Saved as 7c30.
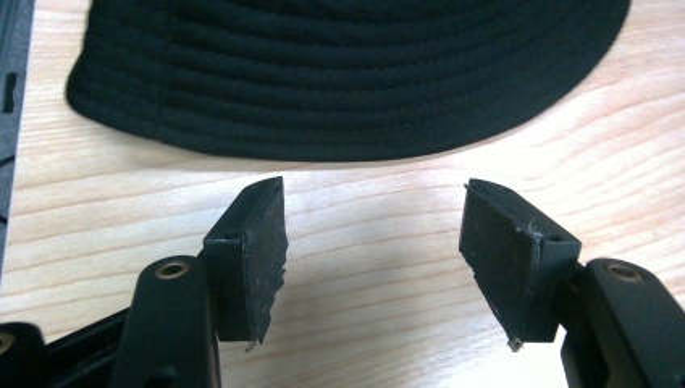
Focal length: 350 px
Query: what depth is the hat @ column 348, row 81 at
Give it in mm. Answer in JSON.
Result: {"answer_mm": 134}
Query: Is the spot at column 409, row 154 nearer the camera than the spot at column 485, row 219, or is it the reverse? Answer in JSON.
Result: {"answer": "spot at column 485, row 219"}
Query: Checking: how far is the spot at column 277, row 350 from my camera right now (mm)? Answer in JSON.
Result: {"answer_mm": 117}
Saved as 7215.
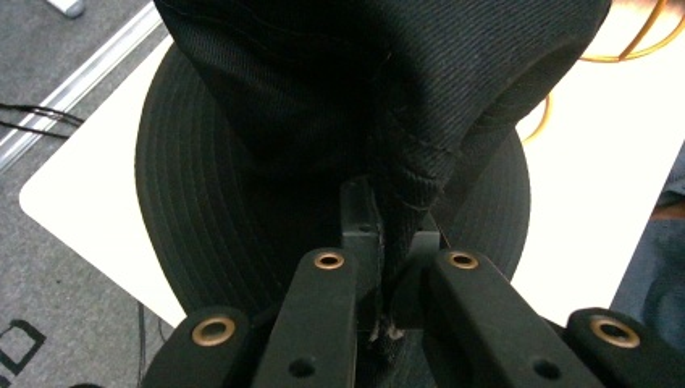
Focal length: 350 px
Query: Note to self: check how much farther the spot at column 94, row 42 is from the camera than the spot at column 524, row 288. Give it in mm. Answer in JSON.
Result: {"answer_mm": 770}
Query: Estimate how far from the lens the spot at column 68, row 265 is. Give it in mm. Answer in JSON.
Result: {"answer_mm": 955}
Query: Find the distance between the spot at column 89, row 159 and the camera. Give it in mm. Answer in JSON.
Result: {"answer_mm": 399}
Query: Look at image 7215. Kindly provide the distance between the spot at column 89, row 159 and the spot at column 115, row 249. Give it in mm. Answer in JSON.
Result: {"answer_mm": 115}
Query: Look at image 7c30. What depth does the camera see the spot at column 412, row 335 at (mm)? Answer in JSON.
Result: {"answer_mm": 121}
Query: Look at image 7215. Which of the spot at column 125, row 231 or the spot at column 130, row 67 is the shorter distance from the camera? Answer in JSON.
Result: {"answer": "spot at column 125, row 231"}
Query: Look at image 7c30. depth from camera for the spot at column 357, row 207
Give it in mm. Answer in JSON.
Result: {"answer_mm": 135}
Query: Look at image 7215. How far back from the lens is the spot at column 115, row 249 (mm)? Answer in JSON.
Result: {"answer_mm": 370}
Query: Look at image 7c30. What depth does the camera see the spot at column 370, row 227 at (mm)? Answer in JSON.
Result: {"answer_mm": 133}
